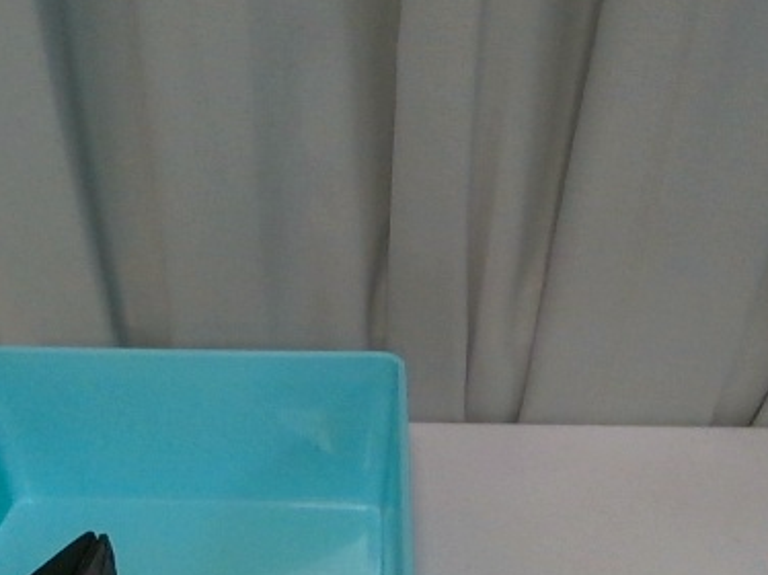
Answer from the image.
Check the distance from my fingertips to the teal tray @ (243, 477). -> 0.385 meters.
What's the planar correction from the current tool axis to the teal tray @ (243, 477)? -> 0.075 meters to the left, then 0.224 meters down.
